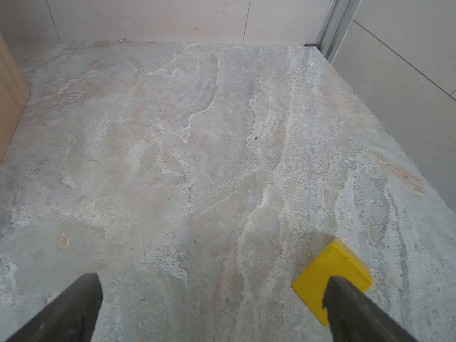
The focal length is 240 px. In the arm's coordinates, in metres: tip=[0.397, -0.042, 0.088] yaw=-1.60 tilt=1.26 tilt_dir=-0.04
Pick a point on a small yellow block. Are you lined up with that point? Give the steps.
Small yellow block: at (338, 261)
Going straight down, the gripper lands at: (204, 330)
Offset right in the picture: about 0.087 m
Offset up in the picture: about 0.033 m
Picture right, in the arm's axes = (cos(yaw), sin(yaw)) = (cos(-1.60), sin(-1.60)) = (-0.029, -1.000)
Picture up, in the arm's axes = (-sin(yaw), cos(yaw)) = (1.000, -0.029)
Move = offset right * picture right + offset up * picture up = 0.087 * (-0.029, -1.000) + 0.033 * (1.000, -0.029) = (0.030, -0.088) m
Target = tip + move = (0.397, -0.042) + (0.030, -0.088) = (0.427, -0.130) m
Length of the move = sqrt(0.030^2 + (-0.088)^2) = 0.093 m
Lined up (within 0.02 m)? 0.093 >= 0.02, so no
